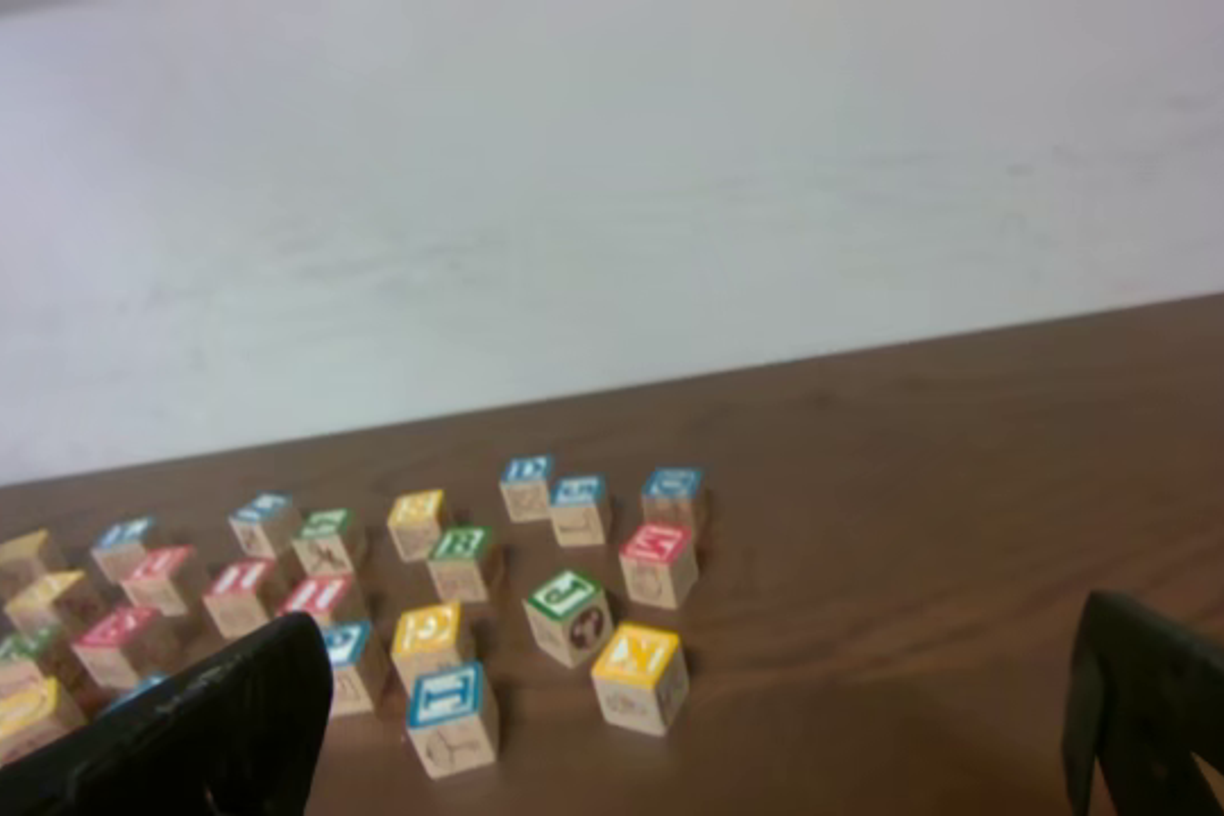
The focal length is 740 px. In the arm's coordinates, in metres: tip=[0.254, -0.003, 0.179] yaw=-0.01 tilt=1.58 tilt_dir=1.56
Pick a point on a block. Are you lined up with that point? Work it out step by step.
Block: pixel (638, 676)
Spot straight below the gripper: below the image
Offset right in the image ~ -0.047 m
Offset up in the image ~ 0.159 m
Image right, in the arm's axes = (cos(yaw), sin(yaw)) = (cos(-0.01), sin(-0.01)) = (1.000, -0.010)
Image up, in the arm's axes = (-sin(yaw), cos(yaw)) = (0.010, 1.000)
Move = offset right * image right + offset up * image up = -0.047 * (1.000, -0.010) + 0.159 * (0.010, 1.000) = (-0.045, 0.159) m
Target = tip + move = (0.254, -0.003) + (-0.045, 0.159) = (0.209, 0.156) m
Length of the move = sqrt((-0.045)**2 + 0.159**2) = 0.165 m
Lined up (within 0.02 m)? 0.165 >= 0.02, so no
